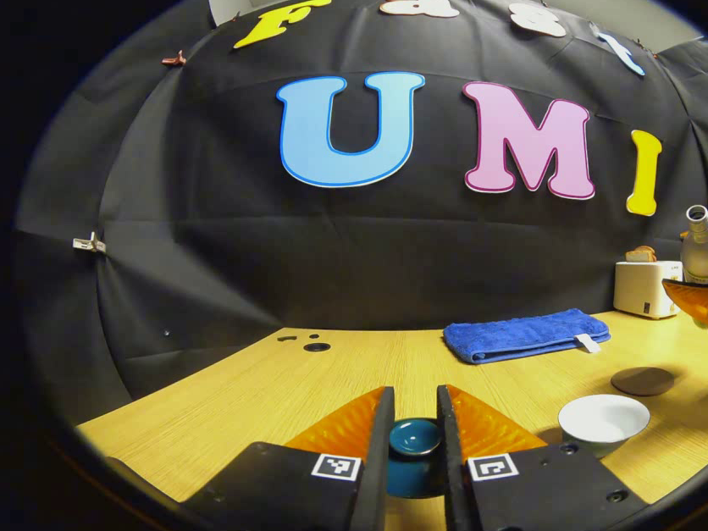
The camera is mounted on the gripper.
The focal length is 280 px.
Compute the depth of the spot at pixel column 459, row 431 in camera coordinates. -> about 3.2 inches
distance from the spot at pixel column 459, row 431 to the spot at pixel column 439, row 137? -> about 23.2 inches
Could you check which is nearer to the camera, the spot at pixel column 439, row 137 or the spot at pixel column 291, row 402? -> the spot at pixel column 291, row 402
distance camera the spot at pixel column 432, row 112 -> about 19.3 inches
